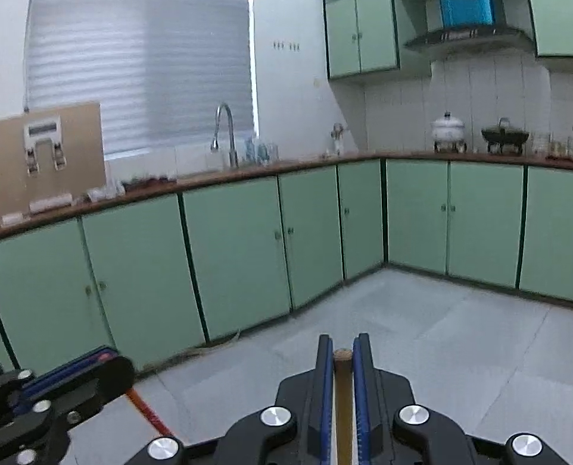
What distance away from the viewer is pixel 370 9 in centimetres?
217.8

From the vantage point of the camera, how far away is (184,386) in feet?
4.547

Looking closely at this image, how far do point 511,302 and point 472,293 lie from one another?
0.833ft

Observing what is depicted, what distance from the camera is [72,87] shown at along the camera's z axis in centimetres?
156.2

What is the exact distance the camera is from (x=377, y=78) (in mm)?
2560

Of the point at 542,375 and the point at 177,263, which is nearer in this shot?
the point at 542,375

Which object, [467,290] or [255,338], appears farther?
[467,290]

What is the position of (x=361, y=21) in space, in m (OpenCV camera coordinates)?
(0.478, -1.520, 2.265)

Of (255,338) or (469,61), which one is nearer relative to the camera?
(255,338)

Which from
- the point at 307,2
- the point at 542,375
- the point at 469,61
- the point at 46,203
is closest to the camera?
the point at 542,375

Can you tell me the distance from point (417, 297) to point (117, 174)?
5.900 ft

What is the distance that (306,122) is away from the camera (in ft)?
8.422

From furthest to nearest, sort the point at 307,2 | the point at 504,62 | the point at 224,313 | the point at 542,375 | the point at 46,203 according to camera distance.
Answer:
the point at 307,2 > the point at 504,62 > the point at 224,313 > the point at 46,203 > the point at 542,375

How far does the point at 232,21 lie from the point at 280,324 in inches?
74.10

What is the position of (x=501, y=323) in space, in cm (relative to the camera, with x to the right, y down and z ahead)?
(104.0, 44.6, 152.4)

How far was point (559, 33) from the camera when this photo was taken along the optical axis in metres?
1.287

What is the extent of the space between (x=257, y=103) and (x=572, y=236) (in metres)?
2.036

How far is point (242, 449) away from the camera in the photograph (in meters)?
0.069

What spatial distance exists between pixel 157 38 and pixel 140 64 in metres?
0.191

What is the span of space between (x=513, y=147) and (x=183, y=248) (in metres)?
1.913

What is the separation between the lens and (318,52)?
255.1 cm

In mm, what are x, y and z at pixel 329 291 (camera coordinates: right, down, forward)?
(259, 359, 2188)

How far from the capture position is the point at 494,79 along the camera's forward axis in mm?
2043
